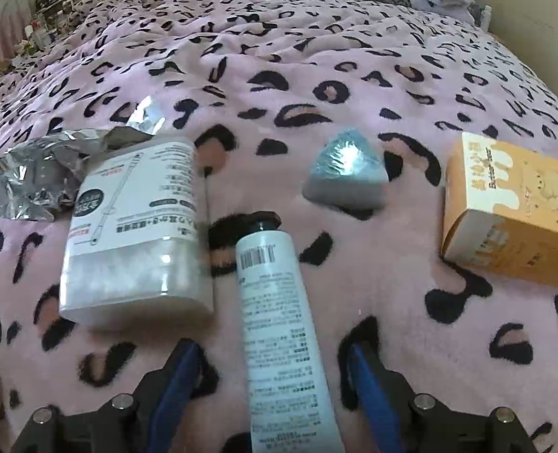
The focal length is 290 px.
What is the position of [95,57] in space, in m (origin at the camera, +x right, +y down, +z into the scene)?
(-0.248, -0.247, 0.300)

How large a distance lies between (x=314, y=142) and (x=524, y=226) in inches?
4.54

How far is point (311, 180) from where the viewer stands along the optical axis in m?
0.135

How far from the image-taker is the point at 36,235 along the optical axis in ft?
0.461

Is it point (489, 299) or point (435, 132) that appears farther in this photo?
point (435, 132)

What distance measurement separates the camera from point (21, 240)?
13.9cm

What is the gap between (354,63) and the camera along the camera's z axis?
0.239 m

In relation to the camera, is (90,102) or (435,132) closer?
(435,132)

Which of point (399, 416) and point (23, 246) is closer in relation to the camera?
point (399, 416)

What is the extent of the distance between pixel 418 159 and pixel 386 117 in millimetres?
45

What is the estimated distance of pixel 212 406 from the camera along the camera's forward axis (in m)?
0.096

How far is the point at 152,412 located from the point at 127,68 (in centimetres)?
35.4

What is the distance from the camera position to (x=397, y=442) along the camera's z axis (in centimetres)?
5.6

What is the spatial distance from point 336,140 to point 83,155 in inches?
4.72

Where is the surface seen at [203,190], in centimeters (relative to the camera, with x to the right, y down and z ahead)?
(-3.6, -1.8, 13.9)

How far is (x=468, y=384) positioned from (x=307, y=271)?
8.4cm

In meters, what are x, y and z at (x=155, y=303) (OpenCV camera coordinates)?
(-0.043, 0.026, 0.093)

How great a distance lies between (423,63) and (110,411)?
0.360 meters

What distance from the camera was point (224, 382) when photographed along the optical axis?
101 millimetres

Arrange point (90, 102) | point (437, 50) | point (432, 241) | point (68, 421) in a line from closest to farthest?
point (68, 421), point (432, 241), point (90, 102), point (437, 50)

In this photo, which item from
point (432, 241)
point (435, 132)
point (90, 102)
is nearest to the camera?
point (432, 241)

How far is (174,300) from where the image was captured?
9.3 cm

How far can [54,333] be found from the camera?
0.341ft
